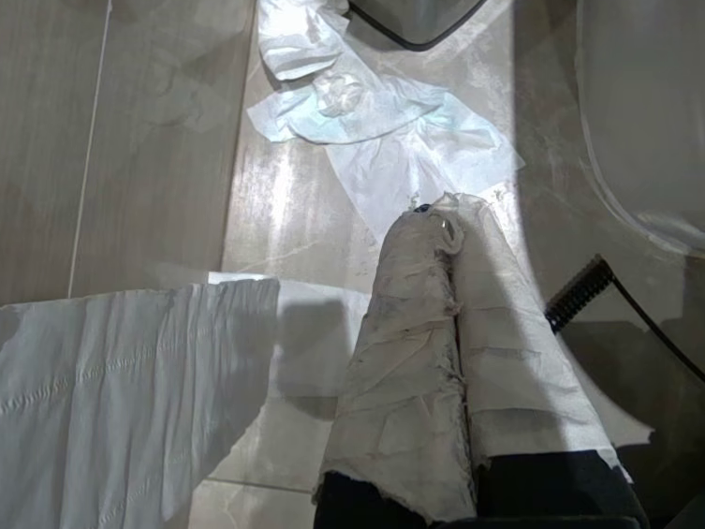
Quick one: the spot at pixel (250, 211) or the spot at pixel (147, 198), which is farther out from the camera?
The spot at pixel (250, 211)

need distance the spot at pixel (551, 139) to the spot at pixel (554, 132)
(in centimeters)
0.8 cm

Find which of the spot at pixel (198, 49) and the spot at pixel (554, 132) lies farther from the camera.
The spot at pixel (554, 132)

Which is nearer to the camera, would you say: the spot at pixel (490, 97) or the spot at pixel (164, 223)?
The spot at pixel (164, 223)

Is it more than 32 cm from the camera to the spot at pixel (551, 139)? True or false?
True

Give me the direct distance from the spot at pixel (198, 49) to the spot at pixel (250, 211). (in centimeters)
18.3 cm

